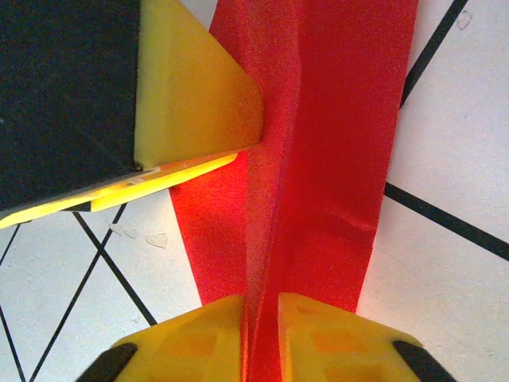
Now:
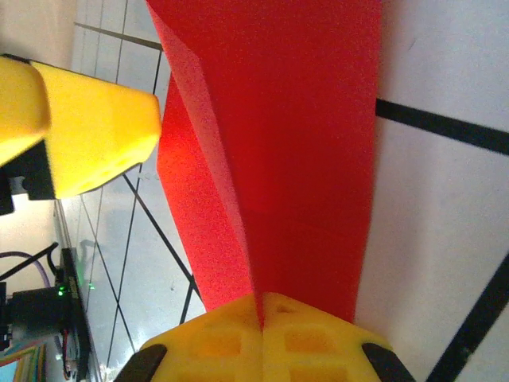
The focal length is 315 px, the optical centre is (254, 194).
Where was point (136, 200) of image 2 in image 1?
[99, 258]
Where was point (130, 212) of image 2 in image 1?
[84, 269]
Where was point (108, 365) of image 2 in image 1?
out of view
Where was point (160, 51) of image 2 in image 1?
hidden
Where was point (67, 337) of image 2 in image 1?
out of view
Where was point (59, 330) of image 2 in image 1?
out of view
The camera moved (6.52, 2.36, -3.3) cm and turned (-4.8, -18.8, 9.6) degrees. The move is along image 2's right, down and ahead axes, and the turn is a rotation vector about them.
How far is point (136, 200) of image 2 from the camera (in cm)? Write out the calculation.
In image 1: (99, 258)
Lens distortion: small
With the camera's turn undone = (99, 258) rotated by (4.8, 18.8, -9.6) degrees = (223, 240)
Shift in x = 223 − 136 = 87 px
Pixels from centre = 223 − 254 = -31 px
Depth = (focal length × move right − pixels from centre × move ahead) / shift = (315 × 6.52 − (-31) × (-3.3)) / 87 = (2053.8 − 102.3) / 87 = 1951.5 / 87 = 22.4 cm
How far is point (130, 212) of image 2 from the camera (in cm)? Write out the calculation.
In image 1: (84, 269)
Lens distortion: small
With the camera's turn undone = (84, 269) rotated by (4.8, 18.8, -9.6) degrees = (213, 251)
Shift in x = 213 − 130 = 83 px
Pixels from centre = 213 − 254 = -41 px
Depth = (focal length × move right − pixels from centre × move ahead) / shift = (315 × 6.52 − (-41) × (-3.3)) / 83 = (2053.8 − 135.3) / 83 = 1918.5 / 83 = 23.1 cm
